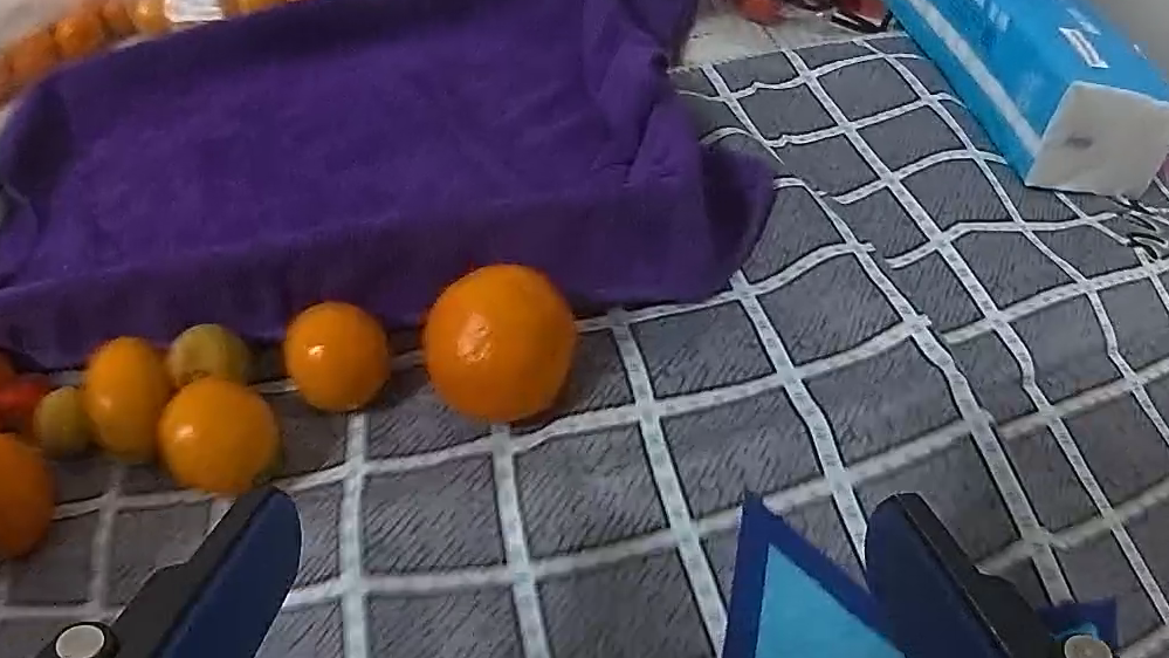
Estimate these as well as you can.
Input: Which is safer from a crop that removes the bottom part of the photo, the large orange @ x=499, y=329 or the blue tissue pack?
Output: the blue tissue pack
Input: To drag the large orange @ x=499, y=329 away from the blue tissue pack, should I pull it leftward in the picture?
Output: yes
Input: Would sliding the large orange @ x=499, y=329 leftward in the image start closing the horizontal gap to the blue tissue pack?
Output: no
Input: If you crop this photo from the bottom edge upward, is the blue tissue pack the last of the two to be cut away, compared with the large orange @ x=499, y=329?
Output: yes
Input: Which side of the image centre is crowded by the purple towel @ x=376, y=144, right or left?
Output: left
